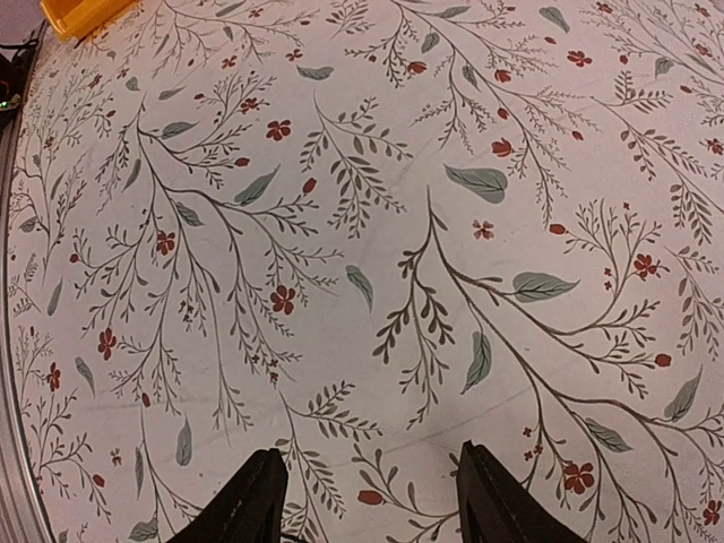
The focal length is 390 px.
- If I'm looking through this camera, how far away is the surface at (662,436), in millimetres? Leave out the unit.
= 132
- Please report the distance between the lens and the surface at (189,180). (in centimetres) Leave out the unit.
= 22.1
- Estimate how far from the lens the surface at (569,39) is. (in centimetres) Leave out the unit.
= 20.6
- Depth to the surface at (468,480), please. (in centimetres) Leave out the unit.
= 8.8
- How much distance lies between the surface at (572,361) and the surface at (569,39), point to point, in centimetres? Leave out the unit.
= 21.1
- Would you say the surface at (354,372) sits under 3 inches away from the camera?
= No
